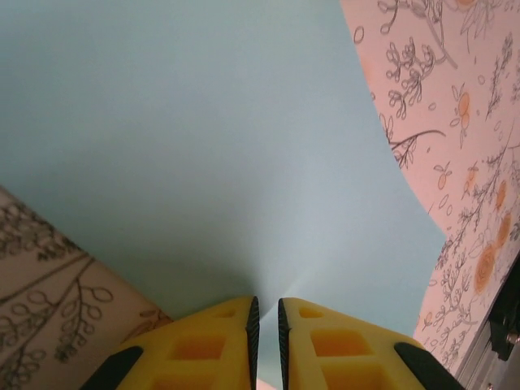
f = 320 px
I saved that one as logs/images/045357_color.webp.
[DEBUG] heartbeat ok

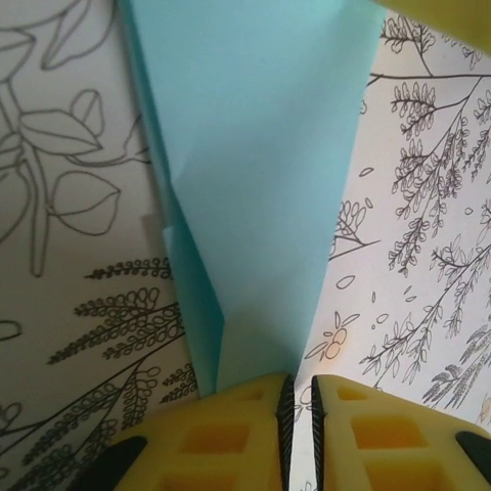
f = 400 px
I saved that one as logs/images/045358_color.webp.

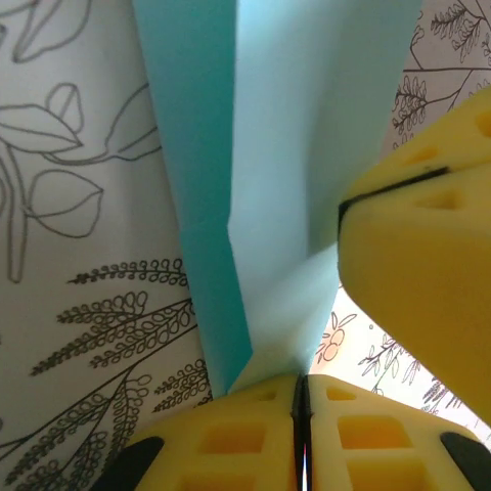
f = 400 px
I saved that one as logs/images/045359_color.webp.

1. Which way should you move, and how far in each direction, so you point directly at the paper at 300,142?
0.001 m to the left, then 0.059 m up
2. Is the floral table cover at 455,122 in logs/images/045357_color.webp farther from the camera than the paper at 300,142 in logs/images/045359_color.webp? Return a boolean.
True
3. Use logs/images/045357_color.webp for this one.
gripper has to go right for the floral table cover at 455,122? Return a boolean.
True
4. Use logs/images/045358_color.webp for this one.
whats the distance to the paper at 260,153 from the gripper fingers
0.056 m
